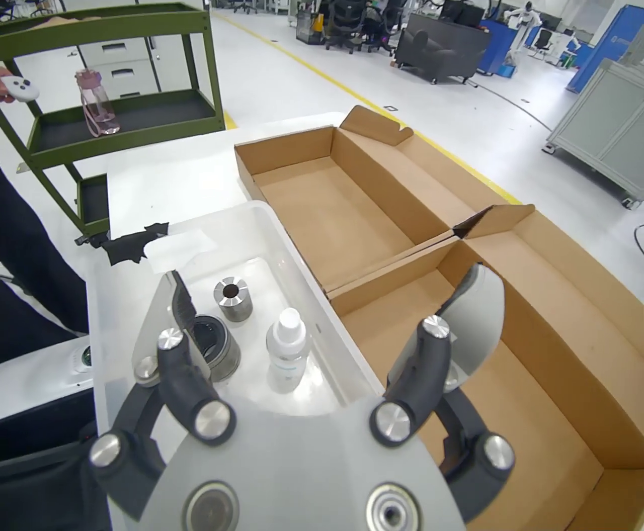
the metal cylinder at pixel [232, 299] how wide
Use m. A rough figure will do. roughly 0.03 metres
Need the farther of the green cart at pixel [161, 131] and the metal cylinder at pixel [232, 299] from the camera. the green cart
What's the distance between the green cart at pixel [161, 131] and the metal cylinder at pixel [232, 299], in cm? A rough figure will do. roughly 91 centimetres
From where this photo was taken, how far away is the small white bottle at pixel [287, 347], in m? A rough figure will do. roughly 0.18 metres
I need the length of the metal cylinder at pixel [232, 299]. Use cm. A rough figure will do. roughly 6 centimetres
